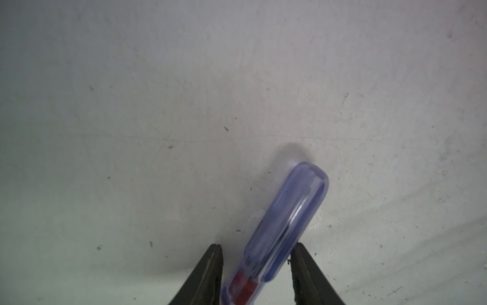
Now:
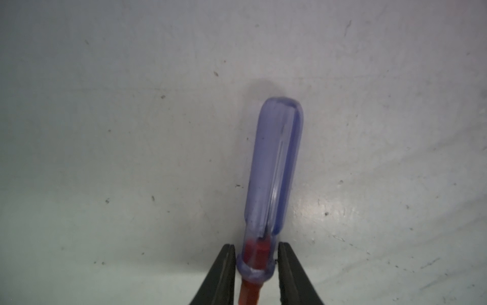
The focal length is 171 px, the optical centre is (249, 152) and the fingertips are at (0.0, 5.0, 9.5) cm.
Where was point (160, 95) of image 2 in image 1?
[168, 145]
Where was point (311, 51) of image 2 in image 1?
[313, 115]
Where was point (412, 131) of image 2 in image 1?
[388, 185]
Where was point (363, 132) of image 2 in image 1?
[351, 185]
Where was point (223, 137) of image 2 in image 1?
[228, 187]
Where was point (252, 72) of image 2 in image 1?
[260, 129]
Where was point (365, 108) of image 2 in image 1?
[354, 165]
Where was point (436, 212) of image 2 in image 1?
[402, 250]
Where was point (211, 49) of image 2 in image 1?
[223, 106]
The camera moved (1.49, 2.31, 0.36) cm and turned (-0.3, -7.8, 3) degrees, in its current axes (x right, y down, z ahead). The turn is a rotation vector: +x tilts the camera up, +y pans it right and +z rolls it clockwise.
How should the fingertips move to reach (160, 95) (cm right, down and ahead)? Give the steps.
Same point in image 1: (168, 145)
Lens distortion: small
With the camera's turn undone = (168, 145) rotated by (0.3, 7.8, -3) degrees = (195, 148)
Shift in y = 148 - 95 = 53 px
Pixels from centre = 148 - 152 = -4 px
Depth = (focal length × move down - pixels from centre × move ahead) / shift = (171 × 2.31 - (-4) × 0.36) / 53 = (395.01 - (-1.44)) / 53 = 396.45 / 53 = 7.5 cm
Right of the camera ≈ -3.9 cm
Down from the camera ≈ -2.3 cm
From the fingertips = (right, down, depth) - fingertips = (-3.9, -2.3, 7.5) - (0.0, 5.0, 9.5) = (-3.9, -7.3, -2.0) cm
Would the fingertips close on that exact spot? no
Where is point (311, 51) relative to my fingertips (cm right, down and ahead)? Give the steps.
Same point in image 1: (313, 115)
Lens distortion: small
With the camera's turn undone = (313, 115) rotated by (0.3, 7.8, -3) degrees = (339, 108)
Shift in y = 108 - 51 = 57 px
Pixels from centre = 108 - 152 = -44 px
Depth = (focal length × move down - pixels from centre × move ahead) / shift = (171 × 2.31 - (-44) × 0.36) / 57 = (395.01 - (-15.84)) / 57 = 410.85 / 57 = 7.2 cm
Right of the camera ≈ 2.6 cm
Down from the camera ≈ -4.0 cm
From the fingertips = (right, down, depth) - fingertips = (2.6, -4.0, 7.2) - (0.0, 5.0, 9.5) = (2.6, -9.0, -2.3) cm
Would the fingertips close on that exact spot? no
